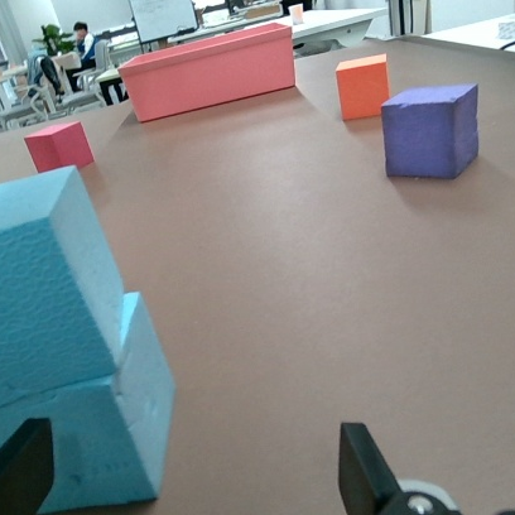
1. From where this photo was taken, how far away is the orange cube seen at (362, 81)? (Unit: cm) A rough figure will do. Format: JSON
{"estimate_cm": 60}
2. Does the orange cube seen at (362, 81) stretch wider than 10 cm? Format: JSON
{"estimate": false}
